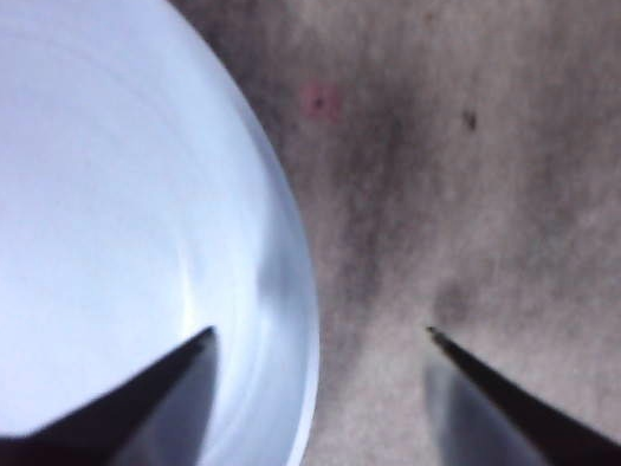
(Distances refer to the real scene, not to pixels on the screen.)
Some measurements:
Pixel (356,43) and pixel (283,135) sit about 3.0 cm from each other.
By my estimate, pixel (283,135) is 14.3 cm from the camera.
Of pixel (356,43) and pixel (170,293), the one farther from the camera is pixel (170,293).
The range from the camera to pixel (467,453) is 10.1 cm.
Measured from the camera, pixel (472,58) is 12.6 cm away.
